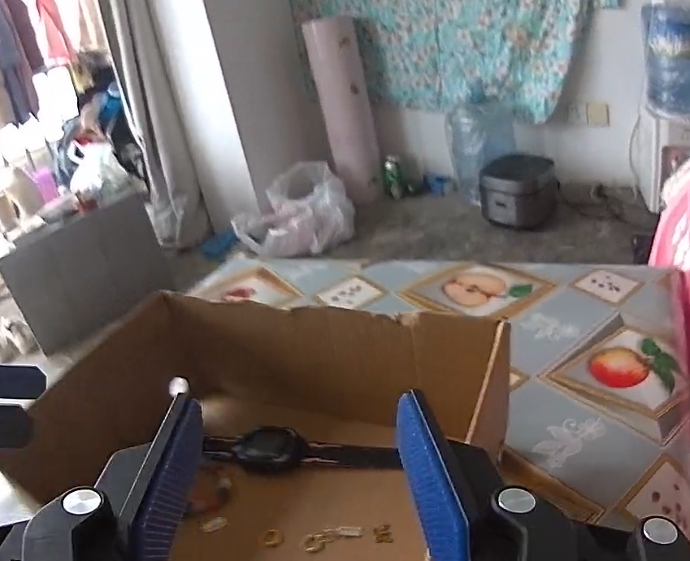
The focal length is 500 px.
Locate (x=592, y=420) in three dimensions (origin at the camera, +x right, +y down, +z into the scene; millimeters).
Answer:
(190, 105, 337)

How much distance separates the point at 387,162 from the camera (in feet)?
6.643

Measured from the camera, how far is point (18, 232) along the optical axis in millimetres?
1377

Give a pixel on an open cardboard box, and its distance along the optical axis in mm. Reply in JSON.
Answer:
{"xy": [289, 344], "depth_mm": 380}

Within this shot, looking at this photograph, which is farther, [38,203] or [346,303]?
[38,203]

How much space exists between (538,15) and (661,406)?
5.552 feet

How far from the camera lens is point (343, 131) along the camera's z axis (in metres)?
1.952

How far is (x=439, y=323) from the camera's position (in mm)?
314

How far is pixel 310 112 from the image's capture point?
6.906 feet

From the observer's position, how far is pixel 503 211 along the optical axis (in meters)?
1.640

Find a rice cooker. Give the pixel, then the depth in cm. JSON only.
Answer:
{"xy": [521, 193], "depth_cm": 157.2}

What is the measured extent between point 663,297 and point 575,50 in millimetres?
1486

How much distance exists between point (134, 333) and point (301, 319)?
14.7 cm

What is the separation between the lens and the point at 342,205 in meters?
1.797

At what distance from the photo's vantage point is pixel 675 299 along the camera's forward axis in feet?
1.493

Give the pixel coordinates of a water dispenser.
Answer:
[675, 76]

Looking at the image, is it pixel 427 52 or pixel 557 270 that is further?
pixel 427 52

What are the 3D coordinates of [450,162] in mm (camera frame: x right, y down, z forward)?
(452, -499, 2049)

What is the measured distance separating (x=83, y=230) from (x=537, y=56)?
1713 mm

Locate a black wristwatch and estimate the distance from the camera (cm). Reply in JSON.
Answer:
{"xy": [261, 445], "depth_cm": 36.9}
